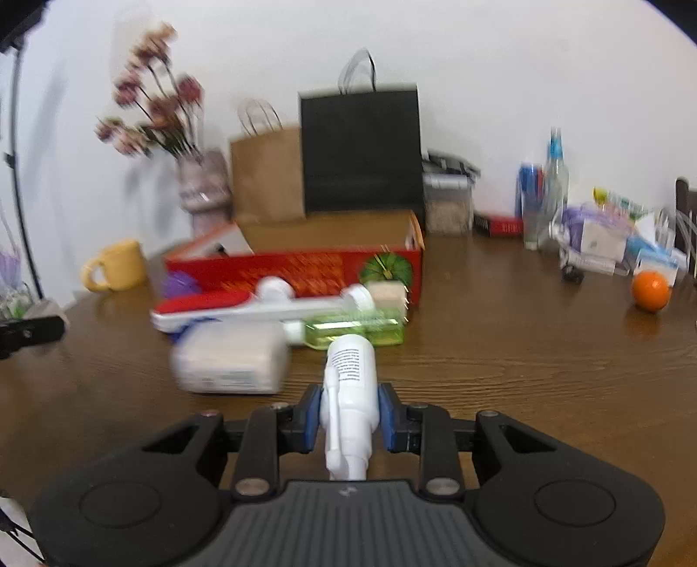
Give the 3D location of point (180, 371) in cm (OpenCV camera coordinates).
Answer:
(-13.7, 4.6, 23.5)

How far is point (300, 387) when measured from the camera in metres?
0.255

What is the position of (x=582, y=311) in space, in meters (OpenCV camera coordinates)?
(0.294, -0.004, 0.332)

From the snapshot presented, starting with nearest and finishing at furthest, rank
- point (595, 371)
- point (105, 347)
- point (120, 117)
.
point (595, 371)
point (105, 347)
point (120, 117)

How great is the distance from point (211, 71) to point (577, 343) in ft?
3.254

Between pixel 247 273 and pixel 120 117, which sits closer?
pixel 247 273

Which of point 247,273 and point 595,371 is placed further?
point 247,273

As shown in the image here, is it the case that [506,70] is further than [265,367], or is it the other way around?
[506,70]

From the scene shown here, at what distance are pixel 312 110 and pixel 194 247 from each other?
1.289 feet

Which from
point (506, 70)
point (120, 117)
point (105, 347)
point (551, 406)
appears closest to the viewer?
point (551, 406)

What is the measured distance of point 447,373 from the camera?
0.260m

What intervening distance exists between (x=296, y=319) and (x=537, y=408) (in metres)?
0.251

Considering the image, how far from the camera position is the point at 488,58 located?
0.537m

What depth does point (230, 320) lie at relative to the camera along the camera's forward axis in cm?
33.6

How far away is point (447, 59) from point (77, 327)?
930mm

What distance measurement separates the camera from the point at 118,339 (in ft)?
1.126

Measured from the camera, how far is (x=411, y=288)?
35.9 centimetres

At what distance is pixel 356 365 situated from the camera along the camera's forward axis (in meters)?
0.138

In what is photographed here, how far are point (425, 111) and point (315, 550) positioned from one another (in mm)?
805

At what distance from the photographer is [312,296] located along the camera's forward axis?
37.5 centimetres

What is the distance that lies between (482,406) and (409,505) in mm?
195

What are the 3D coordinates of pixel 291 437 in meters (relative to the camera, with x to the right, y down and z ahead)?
(-0.018, 0.037, 0.092)

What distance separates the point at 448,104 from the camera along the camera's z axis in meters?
0.617
